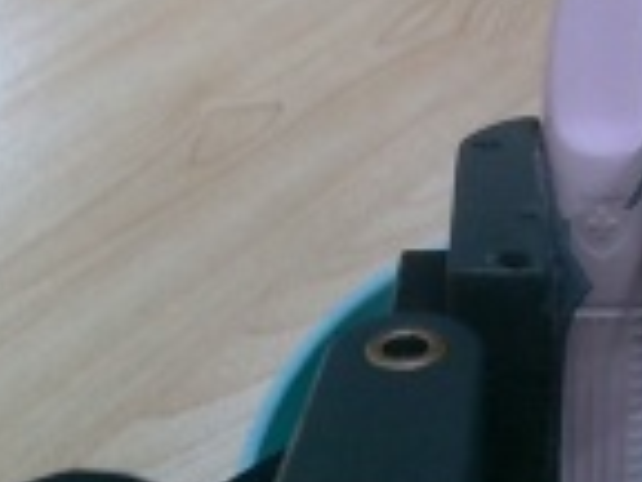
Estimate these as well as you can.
the spot at pixel [403, 399] depth estimate: 0.070 m
range to the slim pink plastic toothbrush located at [604, 20]: 0.088 m
viewer distance to the spot at pixel [572, 234]: 0.094 m
range the spot at pixel [626, 278] to the slim pink plastic toothbrush located at [604, 20]: 0.026 m
the spot at pixel [626, 278] or the spot at pixel [390, 216] in front: the spot at pixel [626, 278]
distance camera to the spot at pixel [220, 82]: 0.293 m
lens-to-spot at pixel [358, 229] distance: 0.260 m
the spot at pixel [448, 69] range from camera: 0.293 m
